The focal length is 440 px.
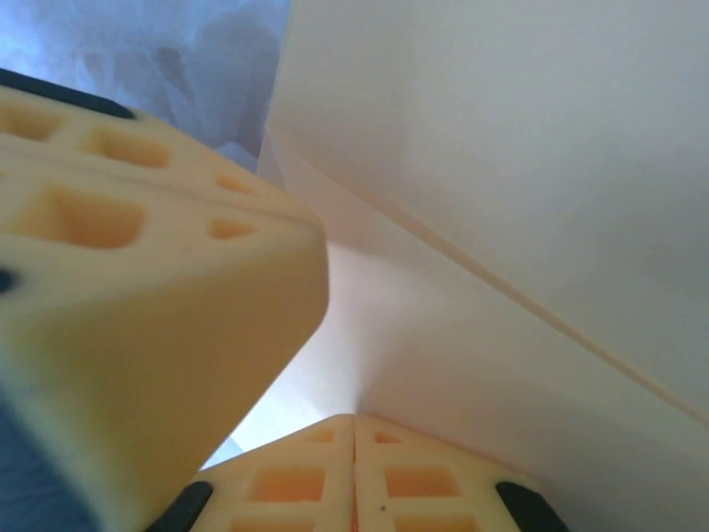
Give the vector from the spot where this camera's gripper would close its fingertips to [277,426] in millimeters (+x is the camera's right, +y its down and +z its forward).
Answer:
(-21, 6, 21)

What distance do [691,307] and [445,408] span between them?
4.2cm

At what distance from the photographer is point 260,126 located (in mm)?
87

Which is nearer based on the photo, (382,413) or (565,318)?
(565,318)

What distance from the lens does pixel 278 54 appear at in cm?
7.9

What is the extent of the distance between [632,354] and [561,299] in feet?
0.04

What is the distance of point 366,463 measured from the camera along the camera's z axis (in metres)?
0.07

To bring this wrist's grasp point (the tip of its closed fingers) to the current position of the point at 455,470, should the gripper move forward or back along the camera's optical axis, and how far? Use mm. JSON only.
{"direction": "back", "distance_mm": 26}

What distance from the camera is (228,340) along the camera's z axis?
1.88 inches

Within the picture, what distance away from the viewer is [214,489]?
6.2 cm

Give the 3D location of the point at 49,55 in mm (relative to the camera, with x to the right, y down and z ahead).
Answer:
(-94, -66, 133)

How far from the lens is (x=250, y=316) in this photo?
0.05 metres

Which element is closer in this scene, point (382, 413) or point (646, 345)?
point (646, 345)

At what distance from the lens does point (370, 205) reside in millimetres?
77

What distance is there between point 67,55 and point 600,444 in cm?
16.2

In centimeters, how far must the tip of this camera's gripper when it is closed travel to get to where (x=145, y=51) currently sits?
10.2

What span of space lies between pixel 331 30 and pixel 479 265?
0.04m

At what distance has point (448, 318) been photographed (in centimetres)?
7.4

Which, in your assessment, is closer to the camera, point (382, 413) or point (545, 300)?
point (545, 300)

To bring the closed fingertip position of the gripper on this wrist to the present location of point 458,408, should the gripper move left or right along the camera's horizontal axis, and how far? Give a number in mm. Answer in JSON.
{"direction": "right", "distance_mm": 18}

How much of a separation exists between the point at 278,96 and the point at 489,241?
48 millimetres

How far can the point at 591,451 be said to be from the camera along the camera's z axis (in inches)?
2.55

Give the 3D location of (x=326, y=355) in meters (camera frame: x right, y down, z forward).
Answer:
(-0.006, 0.018, 0.095)

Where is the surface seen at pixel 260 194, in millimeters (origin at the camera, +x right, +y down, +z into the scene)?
(-14, -11, 64)
